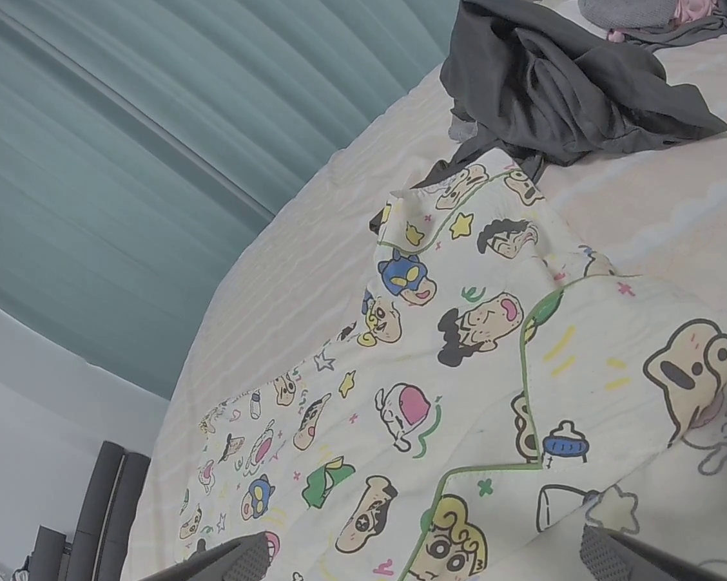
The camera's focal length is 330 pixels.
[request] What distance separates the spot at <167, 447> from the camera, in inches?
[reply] 26.7 inches
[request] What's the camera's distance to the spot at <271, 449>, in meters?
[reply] 0.309 meters
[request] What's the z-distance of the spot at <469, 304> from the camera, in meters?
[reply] 0.203 meters
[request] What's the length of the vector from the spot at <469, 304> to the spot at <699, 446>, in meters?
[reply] 0.146 meters
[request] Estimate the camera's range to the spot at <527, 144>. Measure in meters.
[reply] 0.247 meters
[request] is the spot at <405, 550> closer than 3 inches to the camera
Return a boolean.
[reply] False
